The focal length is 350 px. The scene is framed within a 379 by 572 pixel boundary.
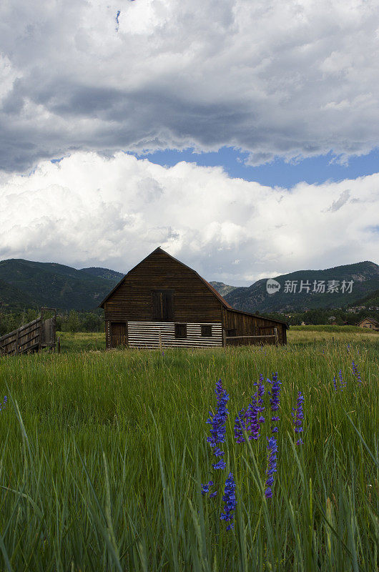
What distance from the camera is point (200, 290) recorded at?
107 ft

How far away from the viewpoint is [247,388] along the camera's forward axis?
4715 mm

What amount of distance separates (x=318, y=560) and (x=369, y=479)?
794mm

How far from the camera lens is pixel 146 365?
8000 millimetres

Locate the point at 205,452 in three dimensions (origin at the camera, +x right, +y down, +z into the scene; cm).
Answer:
(10, 106, 224)

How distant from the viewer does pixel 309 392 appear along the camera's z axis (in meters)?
3.79

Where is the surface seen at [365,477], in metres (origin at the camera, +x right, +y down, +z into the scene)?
(1.11, 1.21, 2.22)

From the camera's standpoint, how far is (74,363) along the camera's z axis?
7.73 meters

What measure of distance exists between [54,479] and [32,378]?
4837mm

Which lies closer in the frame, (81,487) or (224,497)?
(224,497)

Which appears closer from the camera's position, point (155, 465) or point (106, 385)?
point (155, 465)

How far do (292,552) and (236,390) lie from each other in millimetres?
2944

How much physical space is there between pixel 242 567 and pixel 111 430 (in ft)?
6.84

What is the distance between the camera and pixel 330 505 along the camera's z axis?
1.00 metres

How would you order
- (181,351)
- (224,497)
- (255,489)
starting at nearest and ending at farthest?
(224,497)
(255,489)
(181,351)

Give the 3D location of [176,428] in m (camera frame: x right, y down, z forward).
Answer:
(-0.11, 1.18, 2.92)

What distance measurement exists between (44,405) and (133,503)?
3740mm

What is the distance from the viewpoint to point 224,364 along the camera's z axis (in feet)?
24.1

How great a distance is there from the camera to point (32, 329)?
22.3 metres

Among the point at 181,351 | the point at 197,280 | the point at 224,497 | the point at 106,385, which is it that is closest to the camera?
the point at 224,497

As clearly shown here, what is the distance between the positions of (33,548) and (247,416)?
1186 mm

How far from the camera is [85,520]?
1523 mm

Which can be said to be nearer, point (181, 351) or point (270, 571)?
point (270, 571)
